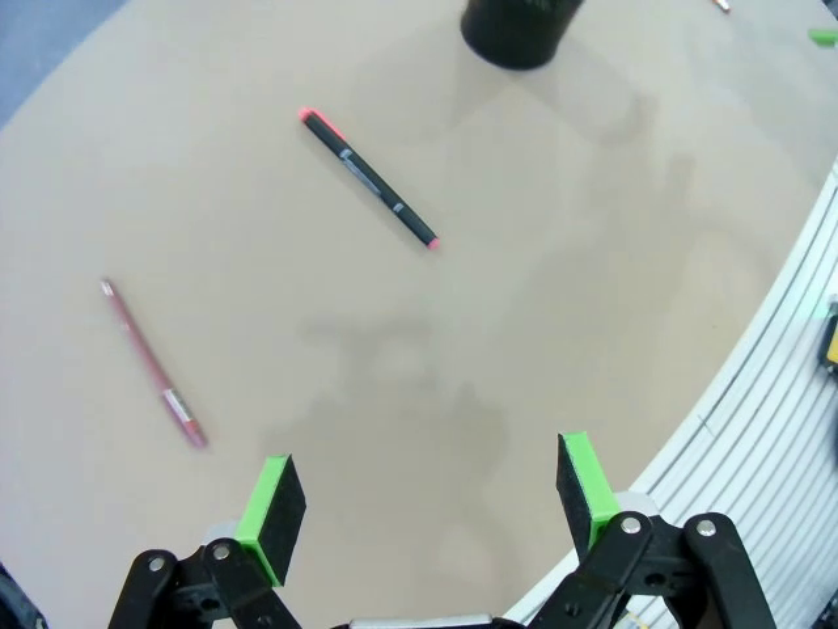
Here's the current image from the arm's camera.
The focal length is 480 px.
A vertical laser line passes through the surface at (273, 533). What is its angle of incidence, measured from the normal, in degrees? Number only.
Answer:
85
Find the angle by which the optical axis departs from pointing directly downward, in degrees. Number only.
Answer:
7
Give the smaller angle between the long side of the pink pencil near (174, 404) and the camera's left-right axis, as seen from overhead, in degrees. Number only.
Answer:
53
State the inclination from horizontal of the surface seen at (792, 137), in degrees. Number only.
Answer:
0
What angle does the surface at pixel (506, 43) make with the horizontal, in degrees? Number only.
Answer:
89
